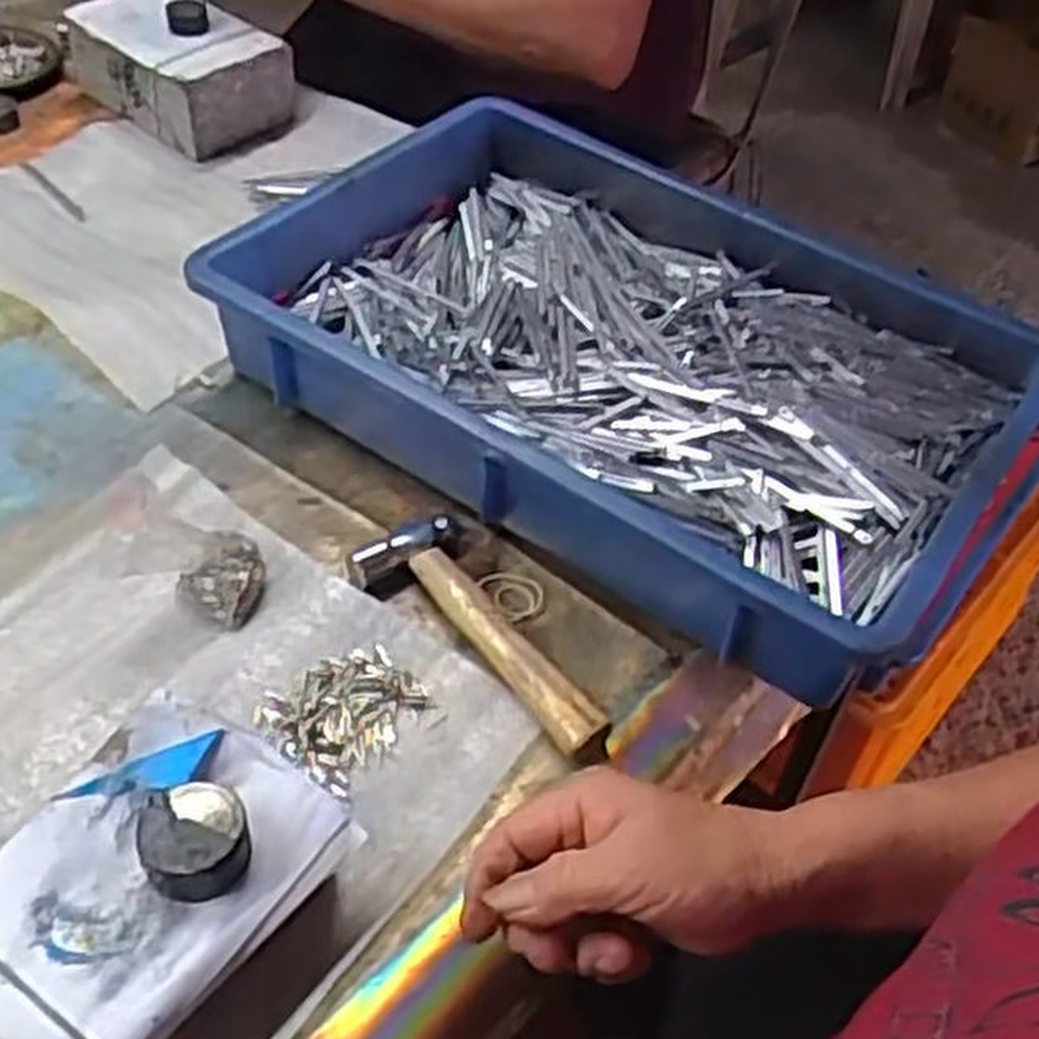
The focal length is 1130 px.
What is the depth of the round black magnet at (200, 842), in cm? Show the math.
Edge pixels: (193, 781), (193, 902)
Actual size ≈ 4.5 cm
Apparent size = 902 − 781 = 121 px
Distance from the camera = focal length × actual size ÷ apparent size = 1130 × 4.5 ÷ 121 = 42.0 cm
